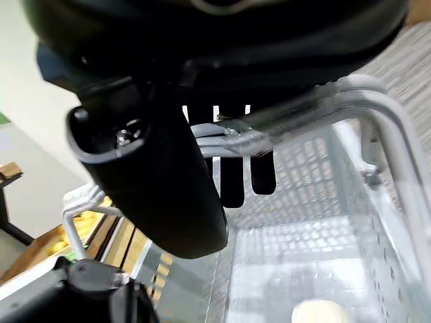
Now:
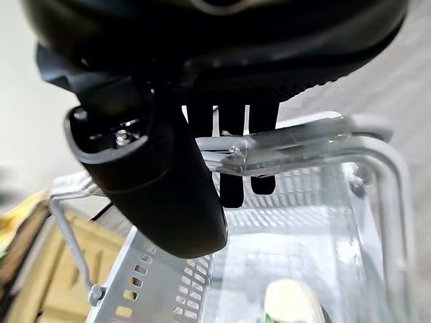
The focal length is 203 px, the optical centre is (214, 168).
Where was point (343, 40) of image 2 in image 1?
on the gripper
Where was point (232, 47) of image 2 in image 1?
on the gripper
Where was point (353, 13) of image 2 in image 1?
on the gripper
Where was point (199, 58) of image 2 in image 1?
on the gripper
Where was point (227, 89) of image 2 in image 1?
on the gripper
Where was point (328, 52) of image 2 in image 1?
on the gripper
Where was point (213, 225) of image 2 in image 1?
on the gripper
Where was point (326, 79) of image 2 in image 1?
on the gripper
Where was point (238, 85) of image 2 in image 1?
on the gripper
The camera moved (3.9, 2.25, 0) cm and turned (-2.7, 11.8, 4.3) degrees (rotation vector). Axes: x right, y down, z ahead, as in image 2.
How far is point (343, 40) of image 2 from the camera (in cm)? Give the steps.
Same point in image 1: it moves with the camera, so can't triangulate
Depth ≈ 4.8 cm
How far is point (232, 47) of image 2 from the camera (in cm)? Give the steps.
Same point in image 1: it moves with the camera, so can't triangulate
Depth ≈ 4.7 cm
